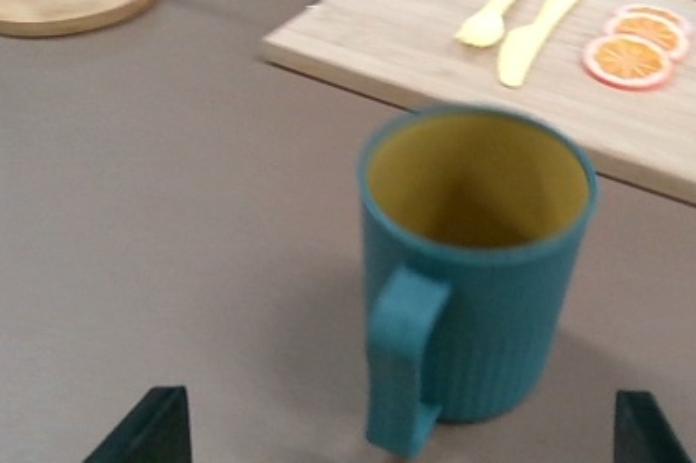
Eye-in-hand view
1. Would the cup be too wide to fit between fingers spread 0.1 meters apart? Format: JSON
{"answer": false}
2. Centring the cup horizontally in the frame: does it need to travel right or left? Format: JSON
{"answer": "left"}
